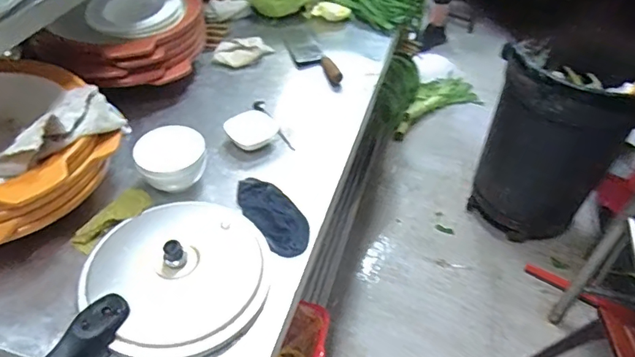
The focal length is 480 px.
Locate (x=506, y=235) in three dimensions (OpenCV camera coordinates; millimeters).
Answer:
(741, 224, 1873)

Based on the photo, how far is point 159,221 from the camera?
774mm

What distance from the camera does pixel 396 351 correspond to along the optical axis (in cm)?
156.6

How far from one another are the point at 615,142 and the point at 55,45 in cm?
162.1

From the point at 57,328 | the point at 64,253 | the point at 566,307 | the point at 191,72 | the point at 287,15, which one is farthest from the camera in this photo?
the point at 566,307

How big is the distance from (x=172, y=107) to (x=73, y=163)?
366 mm

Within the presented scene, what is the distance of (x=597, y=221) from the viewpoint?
1781 millimetres

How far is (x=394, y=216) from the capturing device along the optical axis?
192.2 centimetres

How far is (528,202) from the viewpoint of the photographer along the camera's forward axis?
1.718m

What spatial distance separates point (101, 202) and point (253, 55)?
54.6 centimetres

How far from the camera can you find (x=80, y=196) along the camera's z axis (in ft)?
2.632

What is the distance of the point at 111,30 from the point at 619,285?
167.7cm

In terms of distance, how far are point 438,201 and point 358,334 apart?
730 millimetres

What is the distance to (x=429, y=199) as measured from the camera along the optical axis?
2059 mm

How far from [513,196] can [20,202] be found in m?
1.517

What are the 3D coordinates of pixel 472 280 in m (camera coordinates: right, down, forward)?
(0.566, 0.371, 1.741)

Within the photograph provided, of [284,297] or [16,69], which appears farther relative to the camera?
[16,69]

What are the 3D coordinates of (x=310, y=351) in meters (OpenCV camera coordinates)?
(-0.017, 0.411, 1.134)

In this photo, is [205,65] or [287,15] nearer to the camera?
[205,65]

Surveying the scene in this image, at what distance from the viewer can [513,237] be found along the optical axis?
1.822m

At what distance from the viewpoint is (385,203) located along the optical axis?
195.9cm

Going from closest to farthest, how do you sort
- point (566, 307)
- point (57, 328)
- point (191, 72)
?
point (57, 328), point (191, 72), point (566, 307)

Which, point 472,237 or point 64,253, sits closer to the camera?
point 64,253
